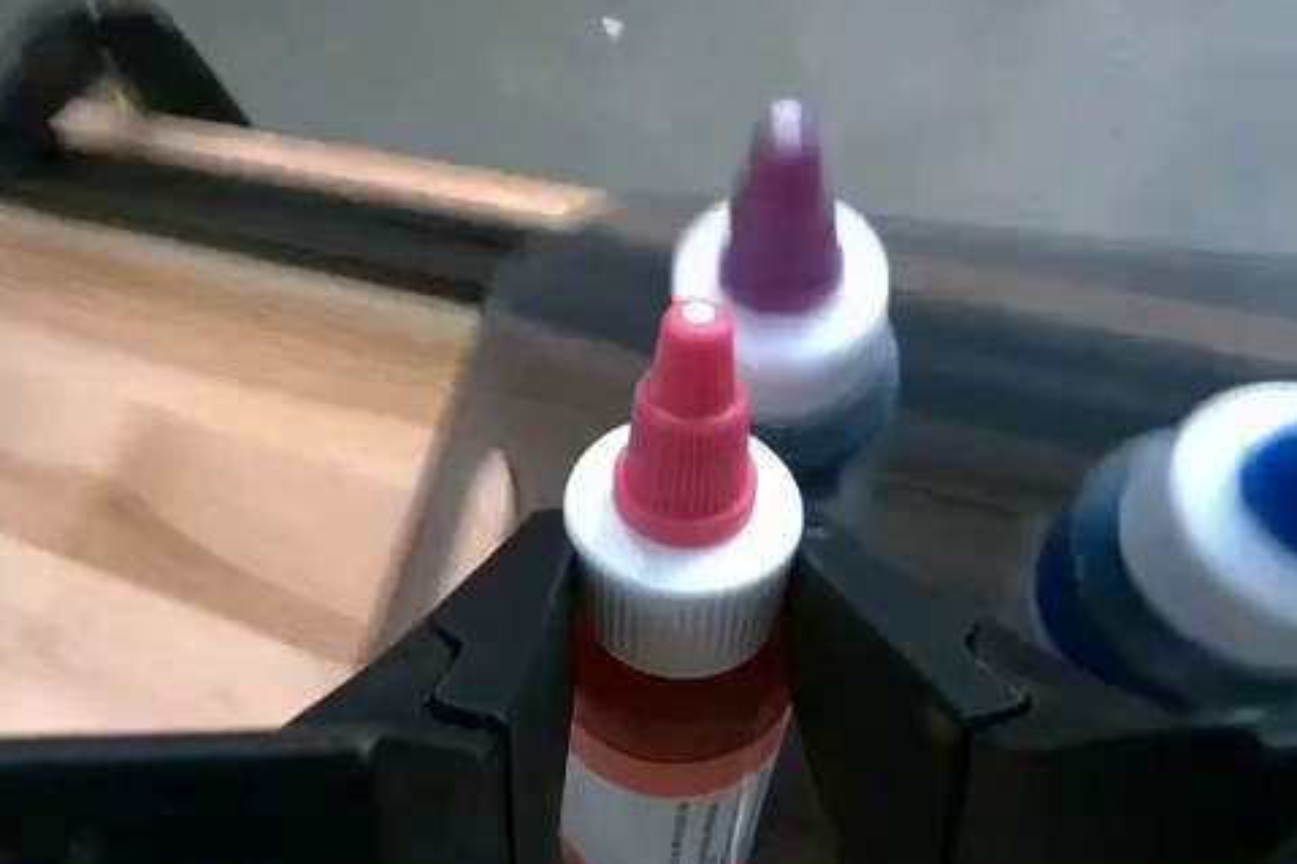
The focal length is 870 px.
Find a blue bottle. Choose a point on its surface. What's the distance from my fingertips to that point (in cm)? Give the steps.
Where the fingertips would meet: at (683, 545), depth ~ 10.9 cm
Blue bottle: at (1244, 578), depth ~ 8.6 cm
Forward = object depth - fingertip depth = 8.6 - 10.9 = -2.3 cm
Right of the fingertips ~ 5.4 cm
Down from the fingertips ~ 0.0 cm
Total distance = sqrt(forward**2 + right**2 + down**2) = sqrt((-2.3)**2 + 5.4**2 + 0.0**2) = 5.9 cm
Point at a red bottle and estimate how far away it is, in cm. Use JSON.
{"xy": [683, 497], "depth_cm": 8.8}
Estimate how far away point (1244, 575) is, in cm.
8.6
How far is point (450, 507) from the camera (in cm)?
21.0
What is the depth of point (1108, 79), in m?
1.290
